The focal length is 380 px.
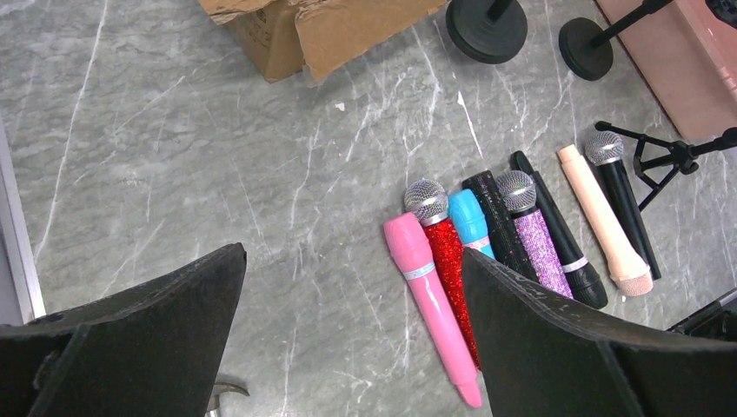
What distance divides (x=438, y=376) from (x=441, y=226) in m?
0.18

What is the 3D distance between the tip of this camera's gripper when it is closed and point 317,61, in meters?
0.24

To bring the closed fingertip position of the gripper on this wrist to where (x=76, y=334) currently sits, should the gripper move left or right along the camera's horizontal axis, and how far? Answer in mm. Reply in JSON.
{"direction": "left", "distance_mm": 44}

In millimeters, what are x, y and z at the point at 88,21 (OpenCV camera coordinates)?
(-284, -193, 377)

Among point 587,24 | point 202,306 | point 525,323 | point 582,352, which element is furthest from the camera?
point 587,24

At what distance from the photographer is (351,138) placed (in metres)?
0.46

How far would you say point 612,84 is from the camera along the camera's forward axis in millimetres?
648

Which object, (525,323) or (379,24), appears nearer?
(525,323)

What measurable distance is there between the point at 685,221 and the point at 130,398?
0.83m

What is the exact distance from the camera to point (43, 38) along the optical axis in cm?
36.0

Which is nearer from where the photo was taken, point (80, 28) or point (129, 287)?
point (129, 287)

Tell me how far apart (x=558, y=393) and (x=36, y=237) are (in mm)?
420

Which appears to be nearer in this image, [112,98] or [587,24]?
[112,98]

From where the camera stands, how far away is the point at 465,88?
531 millimetres

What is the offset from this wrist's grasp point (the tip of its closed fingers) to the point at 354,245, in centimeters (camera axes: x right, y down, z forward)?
(-0.9, 2.2, 28.1)

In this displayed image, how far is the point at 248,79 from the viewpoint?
0.42 meters

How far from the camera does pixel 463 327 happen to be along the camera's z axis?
1.421ft

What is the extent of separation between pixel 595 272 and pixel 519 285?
489 mm

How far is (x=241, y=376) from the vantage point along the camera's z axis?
365mm

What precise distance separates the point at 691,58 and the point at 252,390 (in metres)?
0.80

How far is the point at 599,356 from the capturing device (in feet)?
0.20

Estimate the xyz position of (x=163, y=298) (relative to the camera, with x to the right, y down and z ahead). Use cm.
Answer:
(-5.0, 2.1, 9.1)

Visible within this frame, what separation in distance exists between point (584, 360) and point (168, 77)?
0.45 metres

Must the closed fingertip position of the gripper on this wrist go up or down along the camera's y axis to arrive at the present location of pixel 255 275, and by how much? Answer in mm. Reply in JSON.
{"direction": "down", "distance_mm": 50}

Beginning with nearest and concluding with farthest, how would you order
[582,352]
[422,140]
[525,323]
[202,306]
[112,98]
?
1. [582,352]
2. [525,323]
3. [202,306]
4. [112,98]
5. [422,140]

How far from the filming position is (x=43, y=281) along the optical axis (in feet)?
1.07

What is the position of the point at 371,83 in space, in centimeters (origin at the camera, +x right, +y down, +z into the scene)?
(0.5, -16.2, 47.9)
